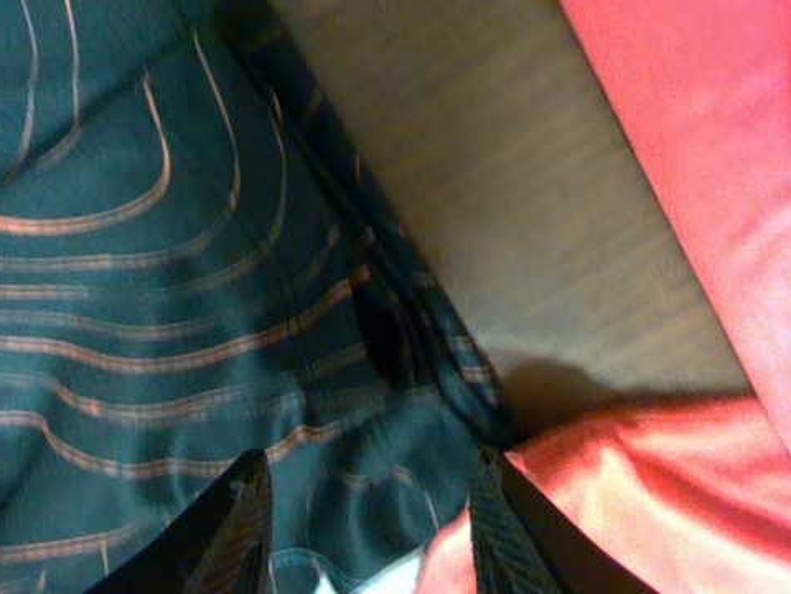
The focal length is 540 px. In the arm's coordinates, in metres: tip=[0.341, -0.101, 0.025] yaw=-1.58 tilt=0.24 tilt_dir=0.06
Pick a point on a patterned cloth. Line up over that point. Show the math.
Patterned cloth: at (147, 302)
Where the gripper would land: (370, 410)
Offset right in the picture ≈ -0.052 m
Offset up in the picture ≈ 0.027 m
Picture right, in the arm's axes = (cos(yaw), sin(yaw)) = (cos(-1.58), sin(-1.58)) = (-0.009, -1.000)
Picture up, in the arm's axes = (-sin(yaw), cos(yaw)) = (1.000, -0.009)
Move = offset right × picture right + offset up × picture up = -0.052 × (-0.009, -1.000) + 0.027 × (1.000, -0.009) = (0.027, 0.052) m
Target = tip + move = (0.341, -0.101) + (0.027, 0.052) = (0.368, -0.049) m
Distance to move = √(0.027² + 0.052²) = 0.059 m
Lined up to begin with (within 0.02 m)? 0.059 ≥ 0.02, so no
